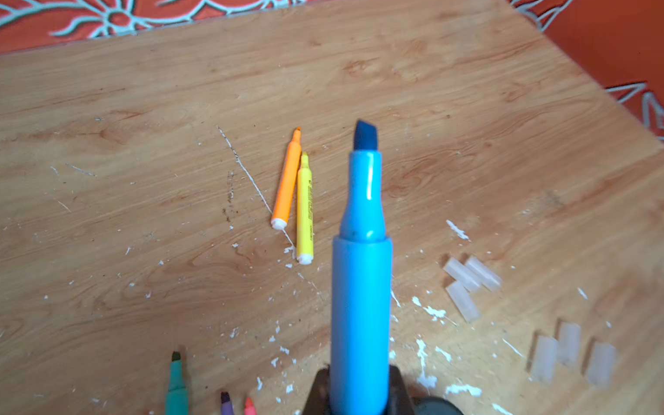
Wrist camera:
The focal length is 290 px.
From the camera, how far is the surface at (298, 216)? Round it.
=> 12 in
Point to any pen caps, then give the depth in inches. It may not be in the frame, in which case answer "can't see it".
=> (463, 277), 11 in
